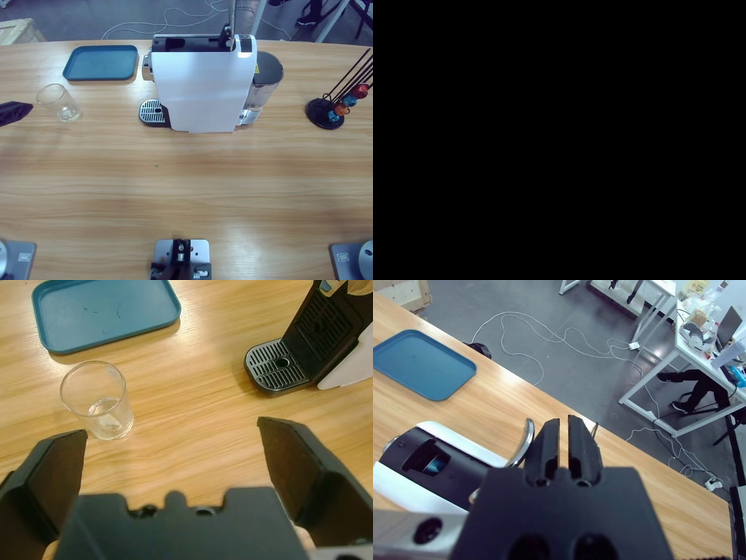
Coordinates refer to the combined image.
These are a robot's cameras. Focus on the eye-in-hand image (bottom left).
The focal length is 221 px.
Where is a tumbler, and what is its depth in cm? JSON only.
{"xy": [97, 399], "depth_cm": 31.6}
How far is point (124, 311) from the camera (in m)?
0.386
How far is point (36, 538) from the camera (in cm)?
8.1
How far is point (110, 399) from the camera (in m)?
0.320
